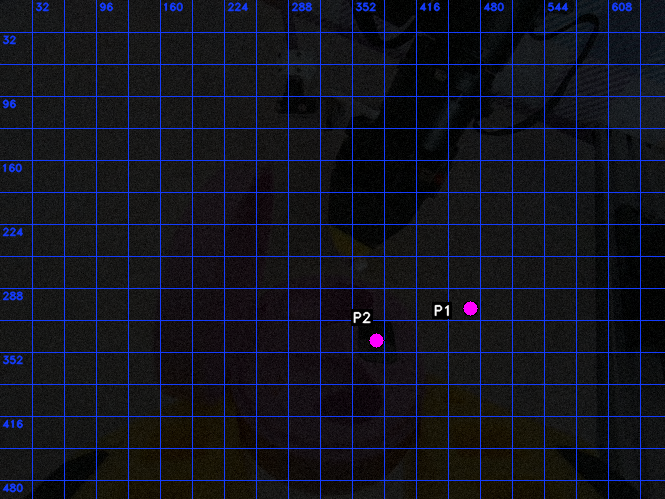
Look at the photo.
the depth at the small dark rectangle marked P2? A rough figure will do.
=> 3 inches
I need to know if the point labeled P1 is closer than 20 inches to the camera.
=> yep
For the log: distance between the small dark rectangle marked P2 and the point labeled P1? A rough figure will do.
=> 10 inches
